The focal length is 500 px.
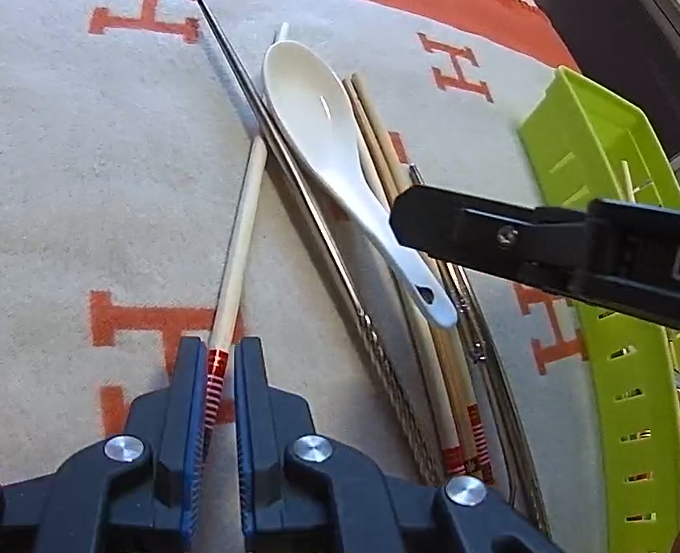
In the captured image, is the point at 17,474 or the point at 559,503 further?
the point at 559,503

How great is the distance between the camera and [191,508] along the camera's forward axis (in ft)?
0.248

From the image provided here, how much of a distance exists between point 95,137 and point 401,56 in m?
0.167

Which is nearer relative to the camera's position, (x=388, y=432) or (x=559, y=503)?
(x=388, y=432)

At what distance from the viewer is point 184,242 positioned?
0.150 metres

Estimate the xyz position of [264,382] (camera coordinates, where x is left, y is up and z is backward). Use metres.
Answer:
(0.015, -0.023, -0.104)

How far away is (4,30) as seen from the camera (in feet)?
0.459

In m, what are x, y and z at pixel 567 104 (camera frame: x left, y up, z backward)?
(-0.126, 0.085, -0.236)

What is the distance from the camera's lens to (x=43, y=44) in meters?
0.146

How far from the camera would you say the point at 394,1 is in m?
0.269

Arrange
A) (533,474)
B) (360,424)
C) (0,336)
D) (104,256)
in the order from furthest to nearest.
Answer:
1. (533,474)
2. (360,424)
3. (104,256)
4. (0,336)

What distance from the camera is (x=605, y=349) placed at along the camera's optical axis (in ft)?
0.729

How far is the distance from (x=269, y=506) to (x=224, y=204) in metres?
0.110

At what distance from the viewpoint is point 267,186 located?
0.172m

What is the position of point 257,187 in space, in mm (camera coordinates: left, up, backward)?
(28, 30, -167)

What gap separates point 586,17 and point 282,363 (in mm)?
766

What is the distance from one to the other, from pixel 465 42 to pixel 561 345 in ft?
0.634

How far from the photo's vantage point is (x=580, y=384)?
0.222 m

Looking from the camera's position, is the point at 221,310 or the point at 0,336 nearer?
the point at 0,336

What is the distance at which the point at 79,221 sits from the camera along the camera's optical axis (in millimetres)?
134

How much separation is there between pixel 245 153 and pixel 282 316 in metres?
0.061

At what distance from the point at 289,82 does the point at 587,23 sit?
27.31 inches

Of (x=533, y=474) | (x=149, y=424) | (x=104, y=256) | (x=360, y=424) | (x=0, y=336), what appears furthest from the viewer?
(x=533, y=474)
